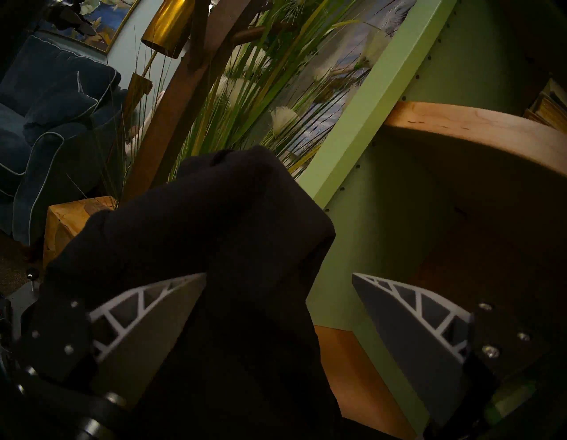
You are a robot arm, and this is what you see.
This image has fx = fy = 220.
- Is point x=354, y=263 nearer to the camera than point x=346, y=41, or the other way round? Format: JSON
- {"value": "point x=354, y=263"}
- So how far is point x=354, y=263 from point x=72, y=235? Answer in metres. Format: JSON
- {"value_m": 0.992}
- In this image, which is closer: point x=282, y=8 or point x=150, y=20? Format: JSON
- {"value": "point x=282, y=8"}
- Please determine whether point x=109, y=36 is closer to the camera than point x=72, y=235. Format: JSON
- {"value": false}
